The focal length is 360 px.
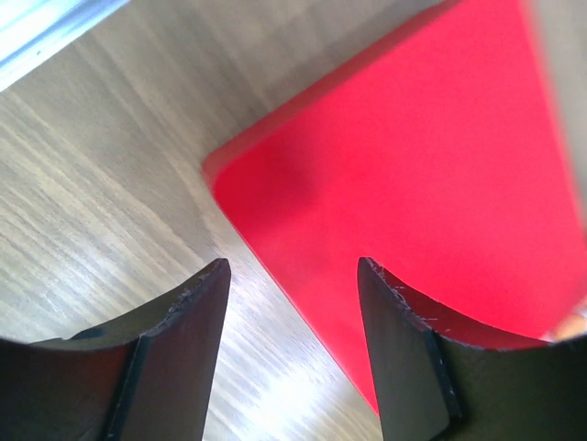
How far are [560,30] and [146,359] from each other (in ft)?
1.21

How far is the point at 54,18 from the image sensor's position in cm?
19.0

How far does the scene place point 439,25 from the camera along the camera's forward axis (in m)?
0.18

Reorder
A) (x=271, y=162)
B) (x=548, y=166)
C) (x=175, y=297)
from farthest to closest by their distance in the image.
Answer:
(x=548, y=166) > (x=271, y=162) > (x=175, y=297)

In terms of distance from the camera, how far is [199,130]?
215mm

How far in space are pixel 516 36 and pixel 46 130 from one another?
0.841 ft

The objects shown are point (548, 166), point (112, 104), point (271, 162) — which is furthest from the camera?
point (548, 166)

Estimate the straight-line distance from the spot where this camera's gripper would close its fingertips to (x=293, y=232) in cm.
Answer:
3.3

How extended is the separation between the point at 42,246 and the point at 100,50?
0.373 ft

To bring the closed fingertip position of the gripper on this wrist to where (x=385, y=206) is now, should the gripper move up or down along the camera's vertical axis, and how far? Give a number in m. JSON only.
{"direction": "up", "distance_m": 0.024}

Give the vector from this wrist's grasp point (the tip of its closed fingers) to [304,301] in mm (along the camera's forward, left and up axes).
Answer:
(42, -7, -27)

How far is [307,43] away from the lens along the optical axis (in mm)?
224

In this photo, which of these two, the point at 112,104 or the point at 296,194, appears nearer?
the point at 296,194

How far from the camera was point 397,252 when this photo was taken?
0.667 feet

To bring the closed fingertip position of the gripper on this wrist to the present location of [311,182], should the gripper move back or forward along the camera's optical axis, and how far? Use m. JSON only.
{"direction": "forward", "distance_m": 0.028}

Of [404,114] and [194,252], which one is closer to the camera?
[404,114]

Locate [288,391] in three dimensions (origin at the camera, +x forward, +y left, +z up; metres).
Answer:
(0.283, 0.004, -0.139)

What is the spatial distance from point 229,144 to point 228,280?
8.5 centimetres

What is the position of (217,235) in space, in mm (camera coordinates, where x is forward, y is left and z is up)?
(234, 50, -12)

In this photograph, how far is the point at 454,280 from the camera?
0.22 metres

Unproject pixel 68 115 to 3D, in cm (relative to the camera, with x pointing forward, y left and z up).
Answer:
(19.2, 12.1, 5.5)

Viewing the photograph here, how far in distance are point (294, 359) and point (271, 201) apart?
157 millimetres

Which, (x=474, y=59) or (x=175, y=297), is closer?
(x=175, y=297)

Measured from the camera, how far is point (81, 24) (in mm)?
188

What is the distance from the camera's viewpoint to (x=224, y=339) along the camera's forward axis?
254 millimetres

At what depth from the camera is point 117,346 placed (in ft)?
0.20

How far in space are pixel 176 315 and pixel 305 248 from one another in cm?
10.4
